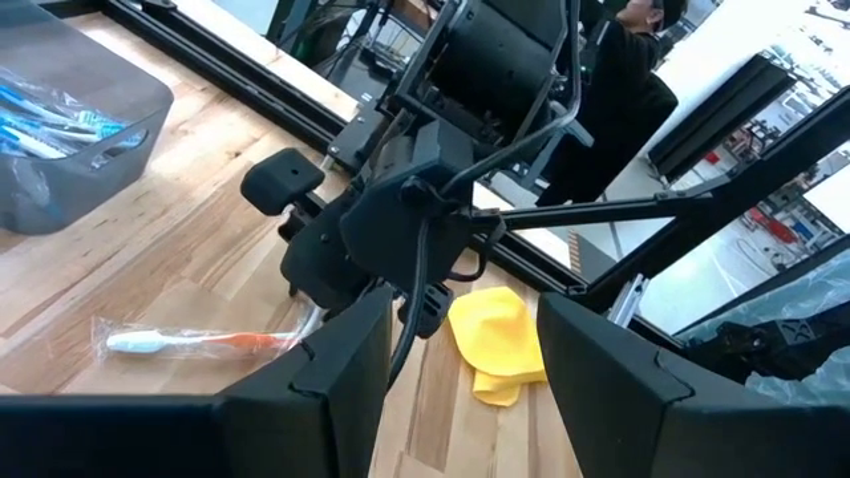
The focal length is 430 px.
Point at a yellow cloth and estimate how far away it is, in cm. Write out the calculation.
Position in the image: (494, 327)
Edges: (481, 291), (517, 399)
Apparent span = √((517 - 481)² + (399 - 291)²) = 114 px
Actual span ≈ 12.2 cm
Depth = focal length · actual span / apparent span = 430 · 12.2 / 114 = 46.0 cm
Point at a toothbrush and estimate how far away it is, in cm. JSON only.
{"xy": [142, 340], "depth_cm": 29.3}
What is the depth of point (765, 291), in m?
2.145
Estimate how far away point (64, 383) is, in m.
0.255
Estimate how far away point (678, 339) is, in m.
0.713
